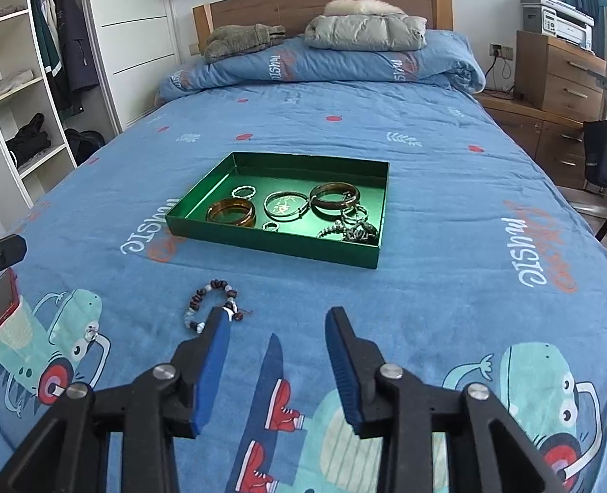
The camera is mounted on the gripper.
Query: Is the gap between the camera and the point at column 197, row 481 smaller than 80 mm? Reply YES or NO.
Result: NO
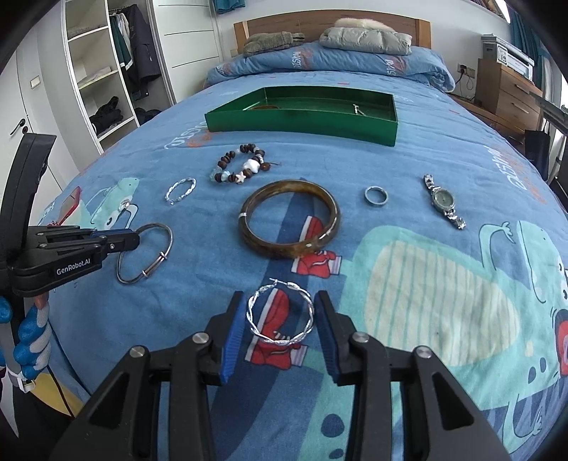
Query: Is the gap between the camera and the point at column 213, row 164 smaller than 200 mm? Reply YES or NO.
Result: NO
